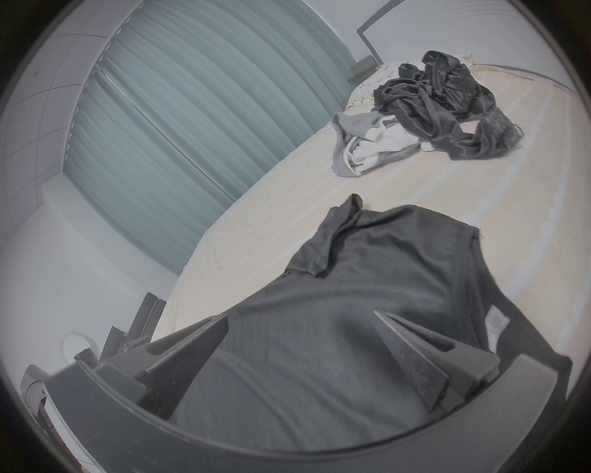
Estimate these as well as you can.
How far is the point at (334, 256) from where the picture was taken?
around 20.2 centimetres
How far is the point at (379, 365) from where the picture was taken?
around 10.0 centimetres
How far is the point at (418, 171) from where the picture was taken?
around 20.0 centimetres
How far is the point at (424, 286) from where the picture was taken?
around 11.2 centimetres
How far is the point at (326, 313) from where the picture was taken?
around 16.3 centimetres
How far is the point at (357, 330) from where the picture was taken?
around 13.1 centimetres
